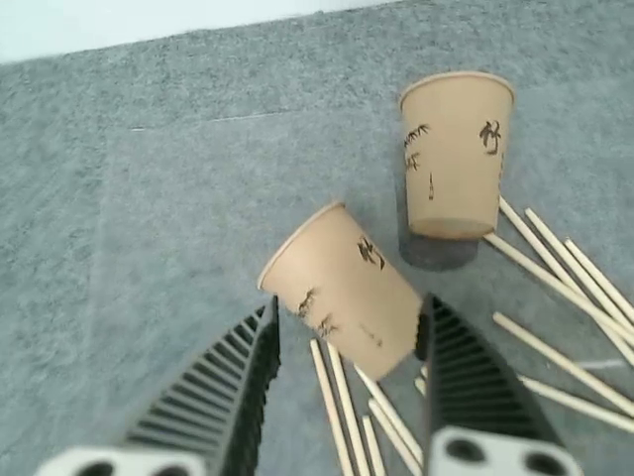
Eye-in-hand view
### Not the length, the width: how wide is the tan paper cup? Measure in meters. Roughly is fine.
0.06 metres

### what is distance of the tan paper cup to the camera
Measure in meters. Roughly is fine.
0.23 metres

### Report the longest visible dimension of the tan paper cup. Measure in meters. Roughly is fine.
0.09 metres

